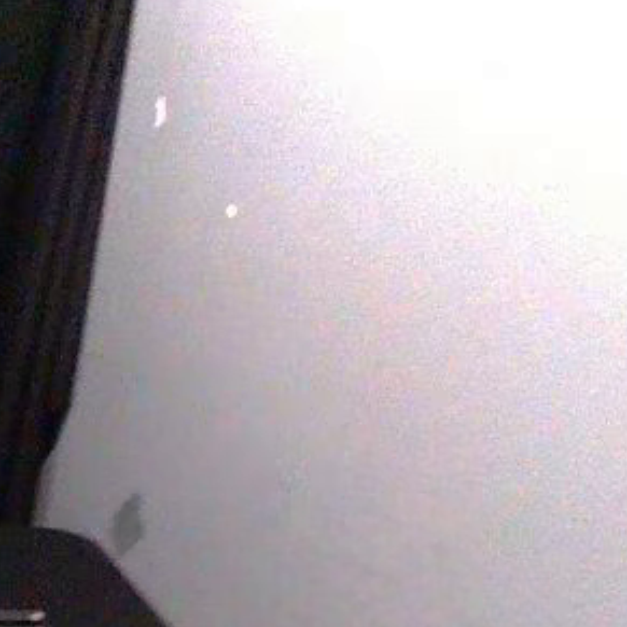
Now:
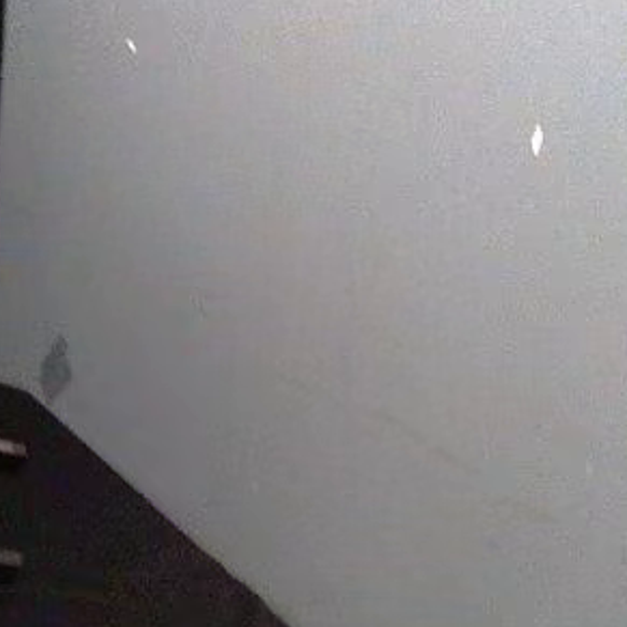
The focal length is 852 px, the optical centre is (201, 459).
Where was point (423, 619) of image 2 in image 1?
out of view
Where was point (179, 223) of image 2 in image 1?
[267, 394]
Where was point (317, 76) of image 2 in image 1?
[423, 264]
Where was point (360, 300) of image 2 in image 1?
[460, 502]
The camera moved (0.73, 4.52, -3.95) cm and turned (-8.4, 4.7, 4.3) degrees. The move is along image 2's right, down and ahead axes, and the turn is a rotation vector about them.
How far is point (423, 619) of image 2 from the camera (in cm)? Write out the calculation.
Same point in image 1: out of view, so can't triangulate
Estimated depth ≈ 54.1 cm
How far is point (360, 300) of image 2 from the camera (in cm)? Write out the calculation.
Same point in image 1: (460, 502)
Lens distortion: small
Without the rotation = (460, 502) rotated by (8.4, -4.7, -4.3) degrees = (384, 361)
Shift in y = 361 - 300 = 61 px
Pixels from centre = 361 - 459 = -98 px
Depth = (focal length × move down - pixels from centre × move ahead) / shift = (852 × 4.52 - (-98) × (-3.95)) / 61 = (3851.04 - 387.1) / 61 = 3463.94 / 61 = 56.8 cm
